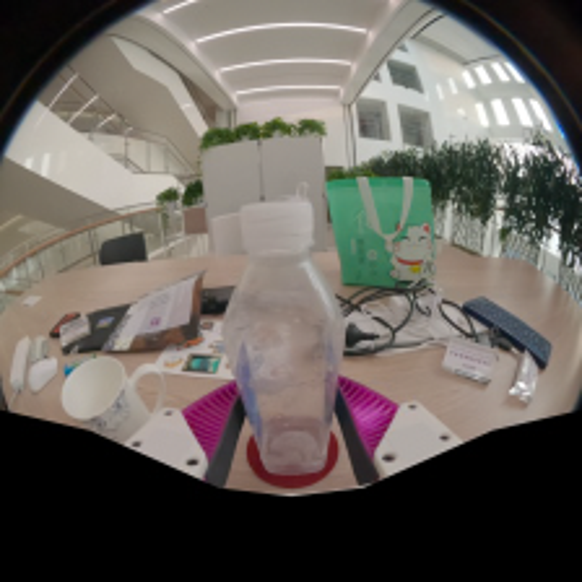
1. Please tell me the depth of the table @ <442, 396> as seen from the camera.
21 cm
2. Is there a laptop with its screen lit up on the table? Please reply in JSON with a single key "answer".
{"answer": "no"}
3. Order the spot at <432, 313> and the spot at <468, 180> by distance to the camera: which is closest?
the spot at <432, 313>
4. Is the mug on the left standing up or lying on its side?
The mug is standing upright.
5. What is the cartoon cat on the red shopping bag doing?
The bag with the cartoon cat is actually green, not red, and the cat appears to be raising a paw.
